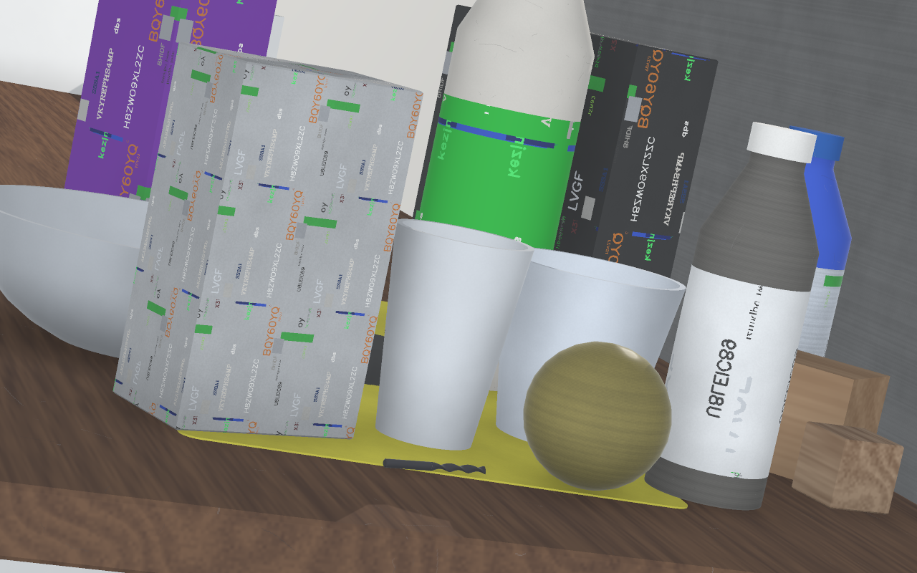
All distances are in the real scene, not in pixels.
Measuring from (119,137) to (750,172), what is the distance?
1.246ft

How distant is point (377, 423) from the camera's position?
1035 millimetres

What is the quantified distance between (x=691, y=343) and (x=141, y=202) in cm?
33.3

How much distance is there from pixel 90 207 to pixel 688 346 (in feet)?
1.14

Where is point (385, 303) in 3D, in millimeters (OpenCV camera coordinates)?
(-47, 11, 1434)

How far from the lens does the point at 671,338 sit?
216.8 cm

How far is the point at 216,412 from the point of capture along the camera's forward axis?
958 mm

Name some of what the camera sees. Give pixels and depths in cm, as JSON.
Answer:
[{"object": "cup", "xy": [445, 329], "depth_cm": 100.8}]

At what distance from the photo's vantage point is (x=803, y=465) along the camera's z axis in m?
1.10

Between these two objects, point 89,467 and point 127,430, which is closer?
point 89,467

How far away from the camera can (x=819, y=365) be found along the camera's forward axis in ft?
3.73

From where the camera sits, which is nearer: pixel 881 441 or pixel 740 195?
pixel 740 195

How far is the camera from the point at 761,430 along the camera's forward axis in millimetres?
1023

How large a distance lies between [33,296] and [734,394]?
0.33m

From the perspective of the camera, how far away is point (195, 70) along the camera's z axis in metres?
0.96

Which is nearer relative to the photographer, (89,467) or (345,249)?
(89,467)

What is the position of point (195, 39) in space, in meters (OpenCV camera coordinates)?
(-0.142, -0.134, 1.207)

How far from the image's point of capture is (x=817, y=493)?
108.7 centimetres
